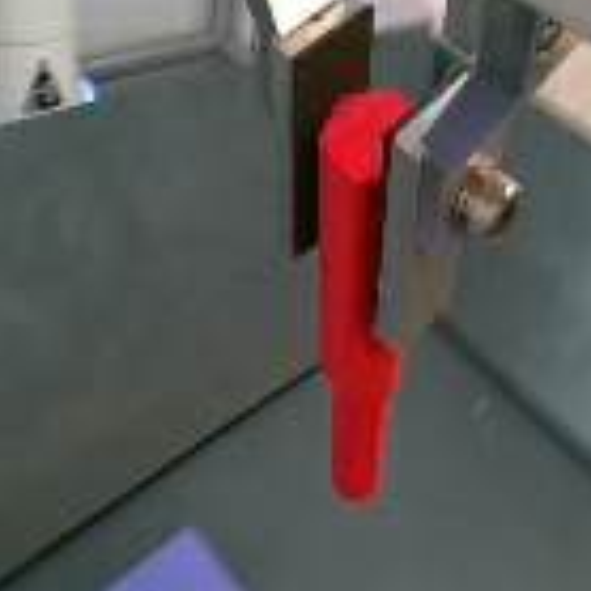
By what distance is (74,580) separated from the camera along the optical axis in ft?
1.421

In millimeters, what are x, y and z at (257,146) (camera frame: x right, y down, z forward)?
(-32, -94, 585)

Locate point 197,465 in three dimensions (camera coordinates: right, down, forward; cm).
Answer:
(-7.6, 9.9, 51.3)

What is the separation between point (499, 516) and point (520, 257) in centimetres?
21.8

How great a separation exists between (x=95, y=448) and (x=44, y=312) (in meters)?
0.078

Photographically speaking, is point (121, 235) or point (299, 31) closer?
point (299, 31)

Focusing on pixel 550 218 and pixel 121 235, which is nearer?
pixel 121 235

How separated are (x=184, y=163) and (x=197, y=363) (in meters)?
0.118

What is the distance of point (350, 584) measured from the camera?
467 millimetres

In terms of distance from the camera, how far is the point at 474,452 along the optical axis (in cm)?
57.6

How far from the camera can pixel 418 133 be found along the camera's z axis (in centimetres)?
11.2

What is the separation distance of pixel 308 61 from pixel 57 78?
50.5cm

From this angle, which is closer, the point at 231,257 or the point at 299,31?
the point at 299,31

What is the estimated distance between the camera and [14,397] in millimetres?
436

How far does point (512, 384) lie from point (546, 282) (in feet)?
0.271

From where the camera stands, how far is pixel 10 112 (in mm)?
571

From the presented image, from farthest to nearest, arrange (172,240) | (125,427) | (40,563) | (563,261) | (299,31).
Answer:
(563,261) → (172,240) → (125,427) → (40,563) → (299,31)

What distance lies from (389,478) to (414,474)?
0.024 m

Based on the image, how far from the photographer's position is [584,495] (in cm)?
56.6

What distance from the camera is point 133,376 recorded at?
0.491m

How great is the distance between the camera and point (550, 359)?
0.626 m

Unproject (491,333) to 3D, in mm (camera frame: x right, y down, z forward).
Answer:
(195, 29, 657)

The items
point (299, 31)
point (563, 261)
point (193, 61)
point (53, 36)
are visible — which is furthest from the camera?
point (193, 61)
